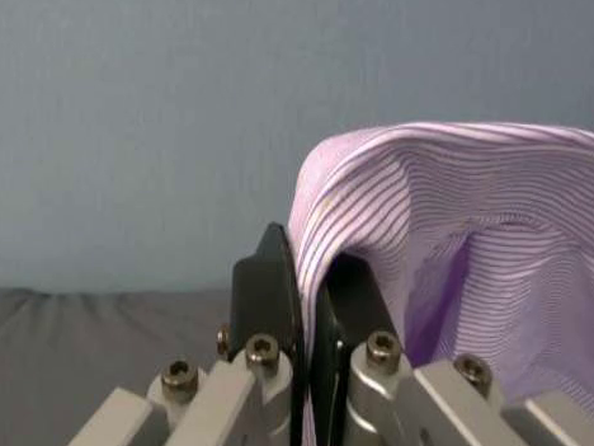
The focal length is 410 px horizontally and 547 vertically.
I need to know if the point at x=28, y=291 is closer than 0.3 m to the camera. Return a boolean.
false
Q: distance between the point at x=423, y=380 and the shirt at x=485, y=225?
approximately 75 mm
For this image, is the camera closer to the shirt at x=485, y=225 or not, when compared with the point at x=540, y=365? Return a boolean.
true
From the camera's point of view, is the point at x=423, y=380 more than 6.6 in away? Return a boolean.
false
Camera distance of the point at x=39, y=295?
approximately 571 mm
